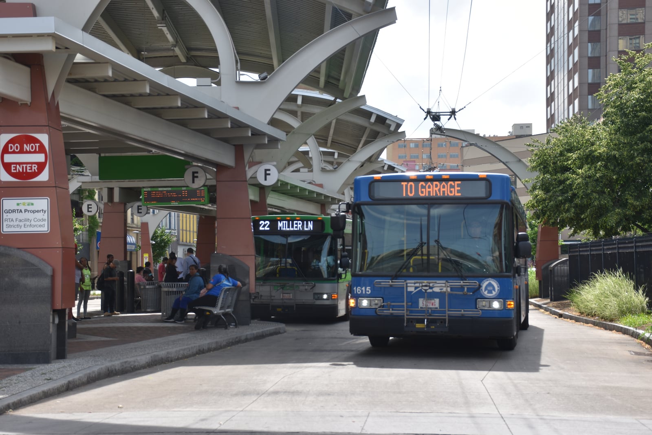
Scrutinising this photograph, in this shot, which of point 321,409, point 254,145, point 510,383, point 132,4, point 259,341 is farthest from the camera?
point 132,4

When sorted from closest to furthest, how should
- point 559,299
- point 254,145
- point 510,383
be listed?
point 510,383, point 254,145, point 559,299

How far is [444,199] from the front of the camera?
1262 centimetres

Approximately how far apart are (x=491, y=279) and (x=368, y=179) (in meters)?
2.55

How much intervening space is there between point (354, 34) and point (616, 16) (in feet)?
216

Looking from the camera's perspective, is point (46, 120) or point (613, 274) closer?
point (46, 120)

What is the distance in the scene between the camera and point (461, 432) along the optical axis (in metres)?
6.90

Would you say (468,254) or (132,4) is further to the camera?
(132,4)

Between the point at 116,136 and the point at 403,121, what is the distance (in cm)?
2283

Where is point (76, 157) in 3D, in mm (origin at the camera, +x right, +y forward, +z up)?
(-15616, 49375, 3722)

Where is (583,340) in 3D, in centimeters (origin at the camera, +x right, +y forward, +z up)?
(526, 1611, -251)

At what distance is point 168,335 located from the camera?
1574 cm

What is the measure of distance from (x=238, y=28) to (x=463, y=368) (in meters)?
16.7

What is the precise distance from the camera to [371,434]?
22.3 ft

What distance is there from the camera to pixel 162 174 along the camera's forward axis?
21.3m

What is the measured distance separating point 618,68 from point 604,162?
54.3m

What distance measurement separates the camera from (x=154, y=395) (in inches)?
363

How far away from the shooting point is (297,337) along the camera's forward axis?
56.2 ft

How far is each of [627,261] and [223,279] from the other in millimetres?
12713

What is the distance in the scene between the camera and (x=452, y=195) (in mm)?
12609

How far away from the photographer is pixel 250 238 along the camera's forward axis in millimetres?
19125

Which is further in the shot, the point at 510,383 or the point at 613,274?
the point at 613,274

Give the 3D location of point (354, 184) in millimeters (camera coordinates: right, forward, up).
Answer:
(480, 13172, 558)
